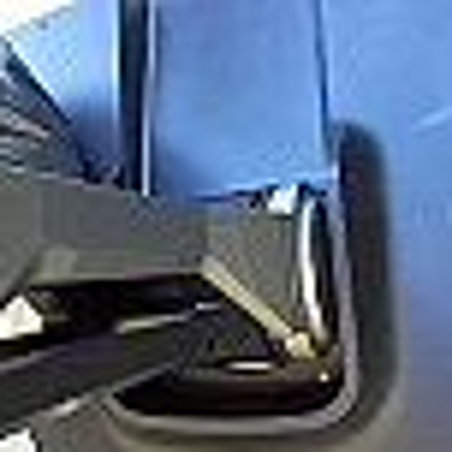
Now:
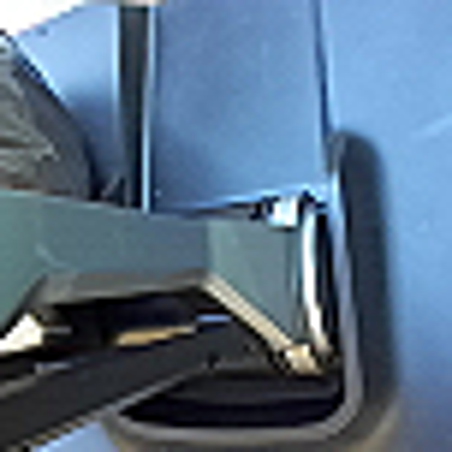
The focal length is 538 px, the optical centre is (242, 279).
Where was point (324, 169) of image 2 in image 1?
[323, 158]
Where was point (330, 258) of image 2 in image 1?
[328, 247]
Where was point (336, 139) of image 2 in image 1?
[335, 129]
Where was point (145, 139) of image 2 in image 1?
[143, 132]
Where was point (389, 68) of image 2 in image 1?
[386, 58]
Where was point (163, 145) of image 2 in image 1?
[163, 137]
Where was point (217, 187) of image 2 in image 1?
[216, 176]
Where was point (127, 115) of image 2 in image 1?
[127, 109]
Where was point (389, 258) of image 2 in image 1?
[387, 247]
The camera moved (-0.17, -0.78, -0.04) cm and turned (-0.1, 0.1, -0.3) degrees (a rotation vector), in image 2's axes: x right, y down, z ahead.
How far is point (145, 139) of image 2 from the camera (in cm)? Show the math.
Same point in image 1: (143, 132)
Lens distortion: small
Corrected for the turn = (143, 132) rotated by (0.1, -0.1, 0.3) degrees = (143, 130)
Shift in y = 130 - 139 = -9 px, too small to triangulate
Estimated depth: about 47.8 cm
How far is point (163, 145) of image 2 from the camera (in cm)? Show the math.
Same point in image 1: (163, 137)
Lens distortion: small
Corrected for the turn = (163, 137) rotated by (0.1, -0.1, 0.3) degrees = (163, 136)
Shift in y = 136 - 145 = -9 px, too small to triangulate
Estimated depth: about 46.3 cm
